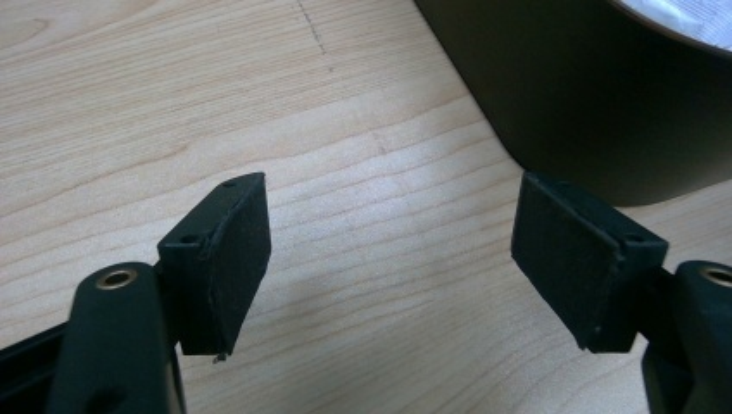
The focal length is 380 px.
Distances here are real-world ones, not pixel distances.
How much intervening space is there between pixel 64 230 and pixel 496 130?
157 mm

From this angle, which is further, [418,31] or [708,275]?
[418,31]

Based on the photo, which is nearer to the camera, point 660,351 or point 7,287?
point 660,351

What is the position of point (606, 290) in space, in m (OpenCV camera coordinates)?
(0.046, 0.016, 0.072)

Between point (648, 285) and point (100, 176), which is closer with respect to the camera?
point (648, 285)

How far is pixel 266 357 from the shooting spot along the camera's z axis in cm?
10.8

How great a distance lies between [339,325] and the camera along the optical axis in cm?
11.3

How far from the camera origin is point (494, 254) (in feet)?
0.404

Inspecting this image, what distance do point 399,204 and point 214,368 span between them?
0.251 ft

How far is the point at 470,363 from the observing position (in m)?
0.108

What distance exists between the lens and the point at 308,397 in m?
0.104

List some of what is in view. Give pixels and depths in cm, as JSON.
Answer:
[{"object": "box", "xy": [596, 95], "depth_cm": 9.9}]

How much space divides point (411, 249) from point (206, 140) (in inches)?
3.45

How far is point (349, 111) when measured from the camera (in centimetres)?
14.9

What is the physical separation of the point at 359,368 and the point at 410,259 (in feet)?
0.120

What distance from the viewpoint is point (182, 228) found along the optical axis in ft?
0.241

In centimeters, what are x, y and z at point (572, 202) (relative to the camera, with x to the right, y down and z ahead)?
(4.6, -0.1, 8.4)

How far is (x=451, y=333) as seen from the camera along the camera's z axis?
0.367ft
